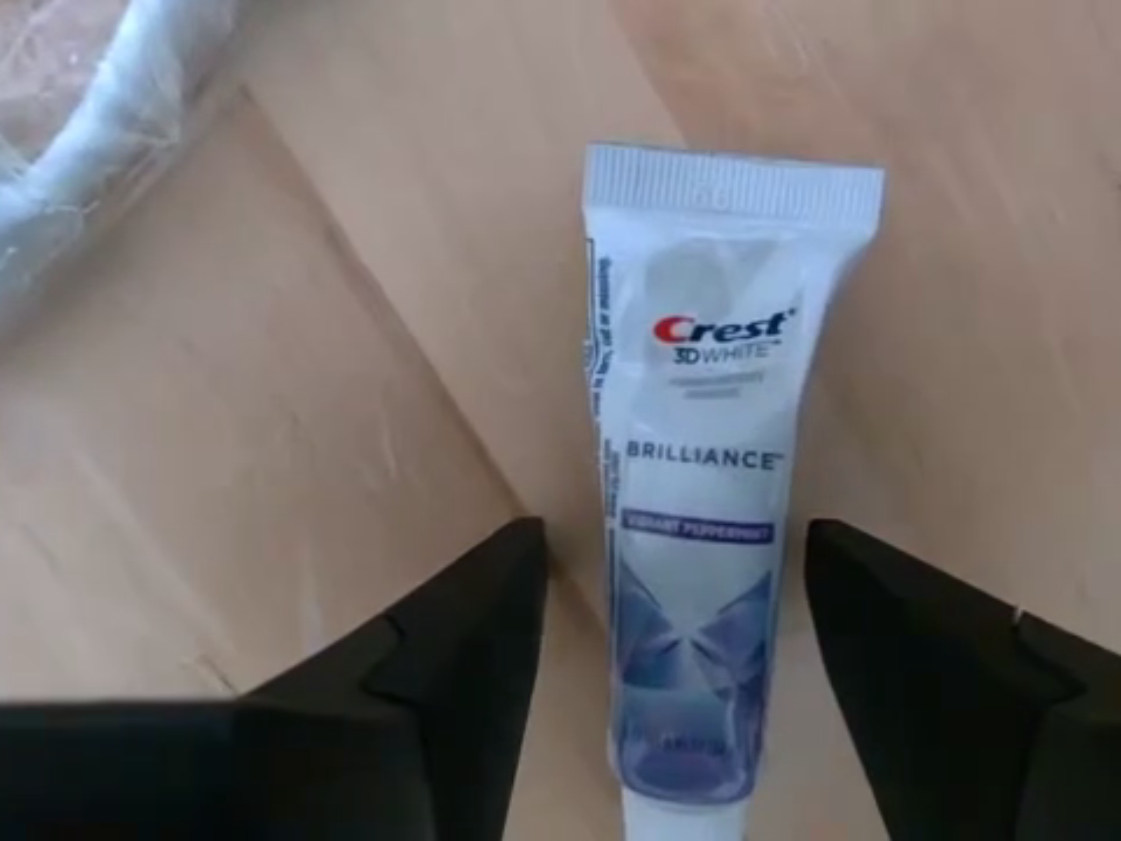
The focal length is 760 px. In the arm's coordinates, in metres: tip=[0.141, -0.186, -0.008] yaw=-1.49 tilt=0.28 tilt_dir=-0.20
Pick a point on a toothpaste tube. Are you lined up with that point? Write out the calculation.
Toothpaste tube: pixel (732, 234)
Going straight down, the gripper lands at: (680, 558)
Error right in the picture ≈ 0.004 m
Error up in the picture ≈ 0.044 m
Picture right, in the arm's axes = (cos(yaw), sin(yaw)) = (cos(-1.49), sin(-1.49)) = (0.081, -0.997)
Picture up, in the arm's axes = (-sin(yaw), cos(yaw)) = (0.997, 0.081)
Move = error right × picture right + error up × picture up = 0.004 × (0.081, -0.997) + 0.044 × (0.997, 0.081) = (0.044, 0.000) m
Target = tip + move = (0.141, -0.186) + (0.044, 0.000) = (0.185, -0.186) m
Length of the move = √(0.044² + 0.000²) = 0.044 m
Lined up (within 0.02 m)? 0.044 ≥ 0.02, so no
